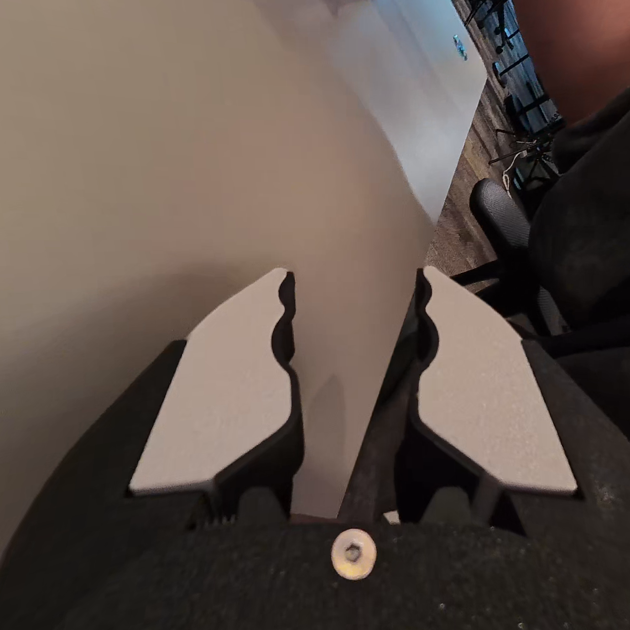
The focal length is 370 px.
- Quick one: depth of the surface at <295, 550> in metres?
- about 0.051 meters
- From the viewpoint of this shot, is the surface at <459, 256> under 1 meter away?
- no
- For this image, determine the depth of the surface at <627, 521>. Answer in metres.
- about 0.052 meters
